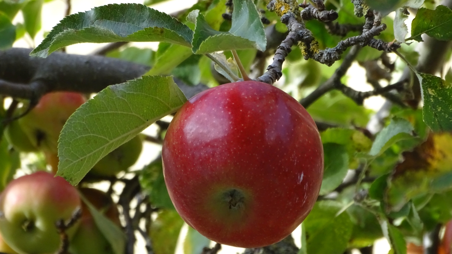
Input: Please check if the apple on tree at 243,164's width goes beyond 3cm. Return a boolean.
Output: true
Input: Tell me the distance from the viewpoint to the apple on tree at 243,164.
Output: 27.3cm
